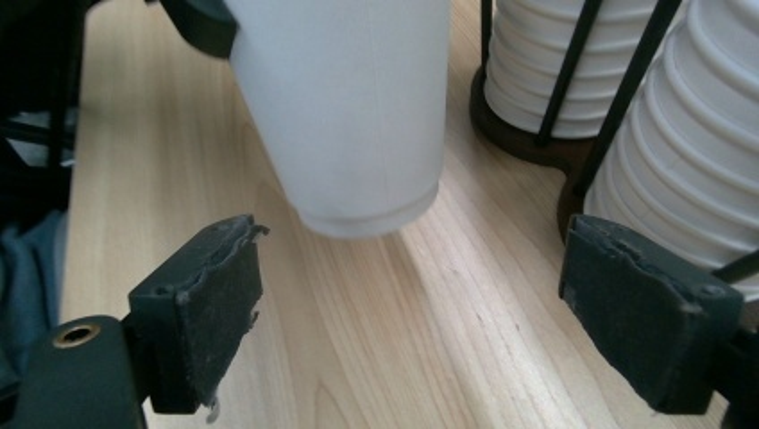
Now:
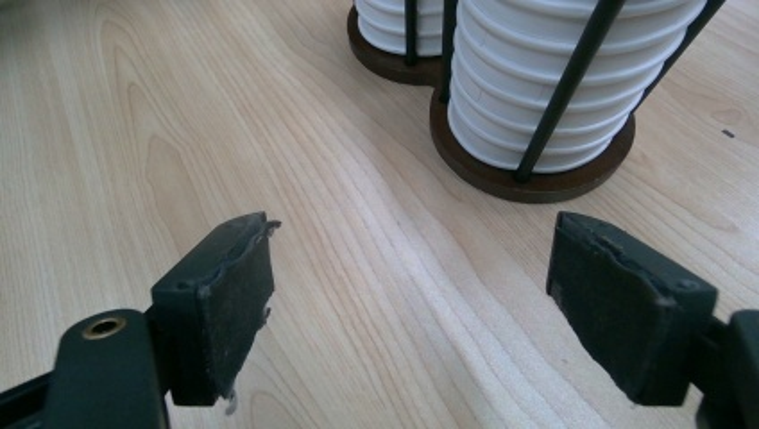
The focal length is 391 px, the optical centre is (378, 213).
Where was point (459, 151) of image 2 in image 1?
hidden
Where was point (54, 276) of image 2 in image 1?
hidden
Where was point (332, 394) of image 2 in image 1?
out of view
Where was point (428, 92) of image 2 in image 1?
[557, 176]
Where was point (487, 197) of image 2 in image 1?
hidden
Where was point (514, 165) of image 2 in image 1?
hidden
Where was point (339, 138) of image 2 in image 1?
[454, 215]
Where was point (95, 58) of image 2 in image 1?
[215, 92]
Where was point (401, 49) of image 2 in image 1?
[534, 128]
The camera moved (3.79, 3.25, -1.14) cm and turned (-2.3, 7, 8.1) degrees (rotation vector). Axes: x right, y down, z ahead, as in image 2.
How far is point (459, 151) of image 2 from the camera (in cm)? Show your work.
Same point in image 1: hidden, so can't triangulate
Depth by eye ≈ 20.4 cm
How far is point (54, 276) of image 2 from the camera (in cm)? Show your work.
Same point in image 1: hidden, so can't triangulate
Depth by eye ≈ 20.2 cm
